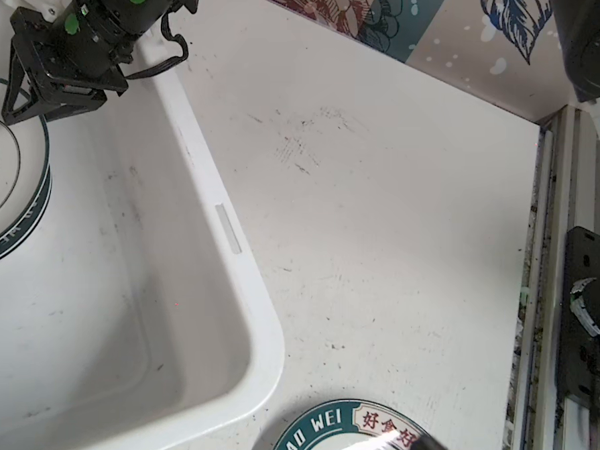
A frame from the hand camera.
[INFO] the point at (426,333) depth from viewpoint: 19.7 inches.
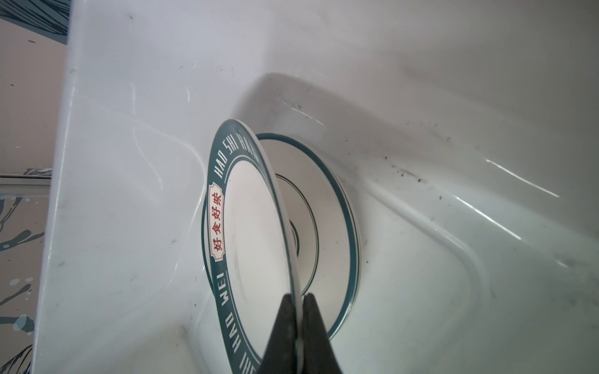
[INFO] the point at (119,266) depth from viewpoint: 8.5 inches.
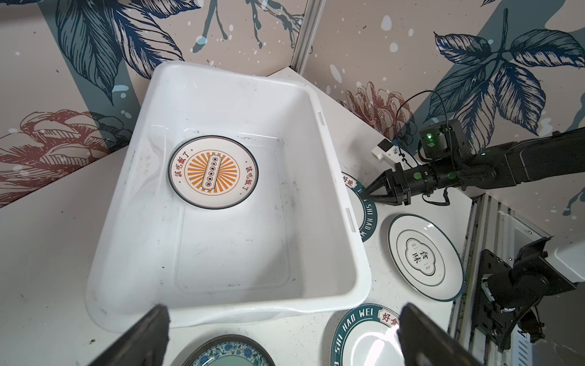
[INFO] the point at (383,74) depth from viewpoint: 28.3 inches.
